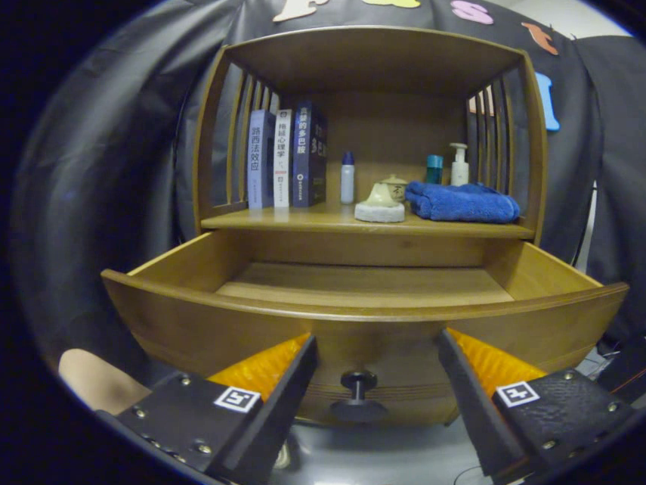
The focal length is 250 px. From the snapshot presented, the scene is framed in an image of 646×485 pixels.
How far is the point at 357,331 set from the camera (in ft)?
0.453

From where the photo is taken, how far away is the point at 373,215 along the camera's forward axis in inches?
14.03

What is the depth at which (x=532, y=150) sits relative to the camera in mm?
272

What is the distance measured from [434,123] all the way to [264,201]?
53.1 centimetres

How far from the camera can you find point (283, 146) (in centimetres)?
52.6

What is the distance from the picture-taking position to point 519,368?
2.77 inches

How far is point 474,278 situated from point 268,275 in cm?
39.6

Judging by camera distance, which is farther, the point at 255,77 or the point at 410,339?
the point at 255,77

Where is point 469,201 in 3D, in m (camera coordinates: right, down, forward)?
(0.233, -0.078, 0.343)

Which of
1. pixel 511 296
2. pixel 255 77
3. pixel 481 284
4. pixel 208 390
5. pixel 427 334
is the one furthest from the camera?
pixel 255 77

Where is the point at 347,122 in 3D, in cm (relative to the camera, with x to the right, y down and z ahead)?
(5.2, -39.7, 64.1)

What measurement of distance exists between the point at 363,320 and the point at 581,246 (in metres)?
1.320

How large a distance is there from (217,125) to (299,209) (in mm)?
530

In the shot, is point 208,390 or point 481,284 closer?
point 208,390

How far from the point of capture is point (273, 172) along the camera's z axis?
22.07 inches

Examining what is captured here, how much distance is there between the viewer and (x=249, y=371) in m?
0.100

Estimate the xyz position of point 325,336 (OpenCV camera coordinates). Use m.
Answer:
(-0.001, 0.066, 0.143)

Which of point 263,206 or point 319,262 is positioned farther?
point 263,206

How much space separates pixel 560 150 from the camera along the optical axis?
54.1 centimetres

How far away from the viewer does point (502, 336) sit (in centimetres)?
12.4

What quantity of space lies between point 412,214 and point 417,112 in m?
0.421

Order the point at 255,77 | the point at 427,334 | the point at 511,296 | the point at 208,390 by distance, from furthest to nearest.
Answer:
the point at 255,77, the point at 511,296, the point at 427,334, the point at 208,390

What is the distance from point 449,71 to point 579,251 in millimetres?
1118
